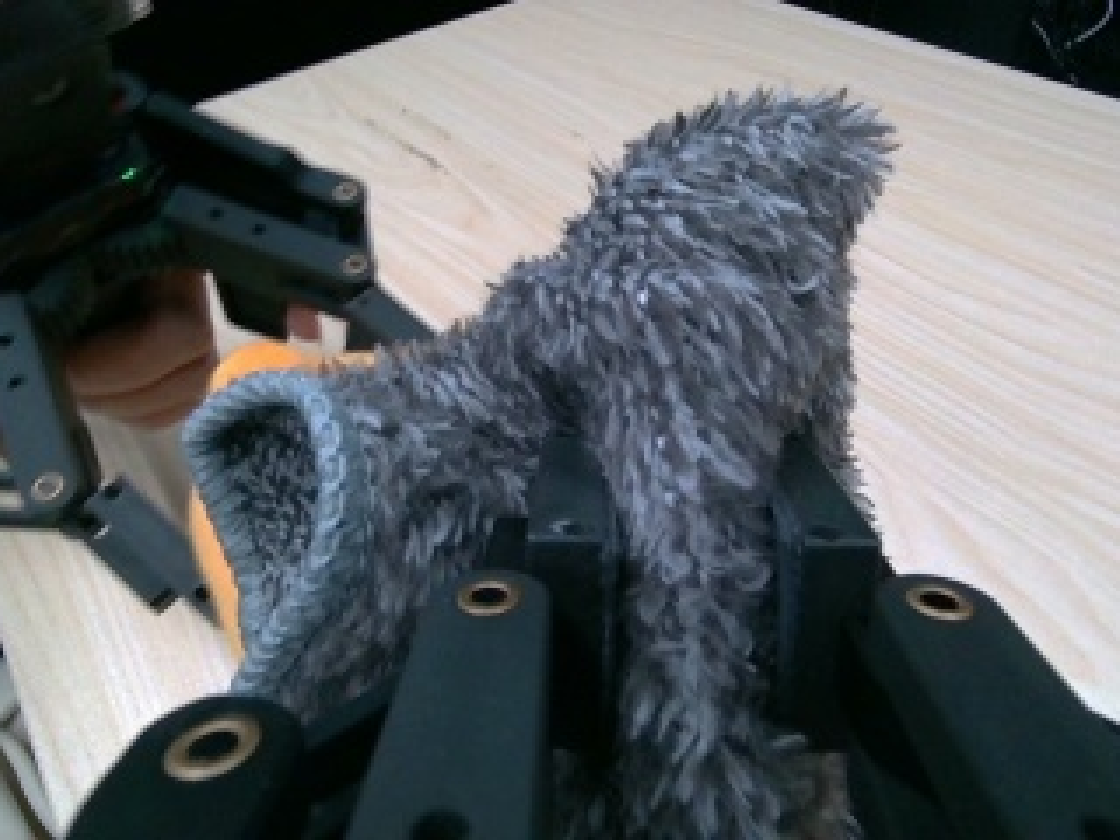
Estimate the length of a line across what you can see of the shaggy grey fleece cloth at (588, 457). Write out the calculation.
True size: about 9.1 cm
Edge pixels: (187, 430), (854, 475)
Apparent size = sqrt((854 - 187)^2 + (475 - 430)^2) = 669 px
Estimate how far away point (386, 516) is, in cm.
9.0
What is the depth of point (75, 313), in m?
0.17
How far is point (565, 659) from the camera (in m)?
0.08
